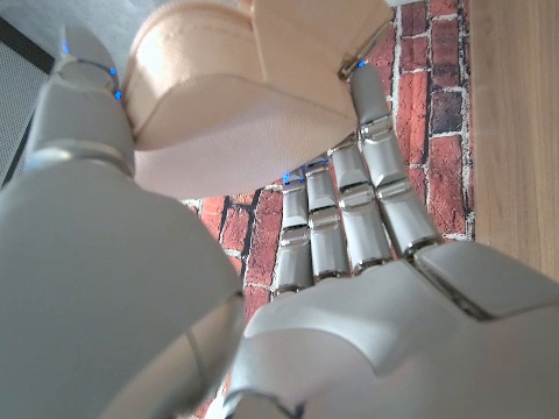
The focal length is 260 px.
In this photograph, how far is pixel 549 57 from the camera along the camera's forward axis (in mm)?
282

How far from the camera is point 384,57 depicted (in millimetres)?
600

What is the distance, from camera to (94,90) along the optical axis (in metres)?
0.077

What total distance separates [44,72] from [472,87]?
1.545m

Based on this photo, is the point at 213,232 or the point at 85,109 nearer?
the point at 85,109

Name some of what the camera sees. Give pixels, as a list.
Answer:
- rounded lid (239, 86)

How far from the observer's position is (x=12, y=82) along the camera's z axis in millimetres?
1075

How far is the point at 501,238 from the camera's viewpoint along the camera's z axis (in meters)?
0.348

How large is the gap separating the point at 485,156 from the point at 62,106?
0.535 meters

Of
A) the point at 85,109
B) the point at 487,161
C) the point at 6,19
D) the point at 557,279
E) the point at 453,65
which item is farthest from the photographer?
the point at 6,19

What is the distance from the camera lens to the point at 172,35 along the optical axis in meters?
0.077

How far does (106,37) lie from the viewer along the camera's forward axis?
99.9 cm

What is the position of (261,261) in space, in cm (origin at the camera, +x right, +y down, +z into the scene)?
(-3.6, 9.9, 53.6)

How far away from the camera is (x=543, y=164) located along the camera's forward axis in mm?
275

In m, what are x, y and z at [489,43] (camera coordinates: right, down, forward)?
(0.365, -0.264, 0.439)

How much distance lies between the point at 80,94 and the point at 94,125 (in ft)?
0.039

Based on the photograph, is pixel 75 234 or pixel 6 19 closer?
pixel 75 234

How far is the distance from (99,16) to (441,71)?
1079mm
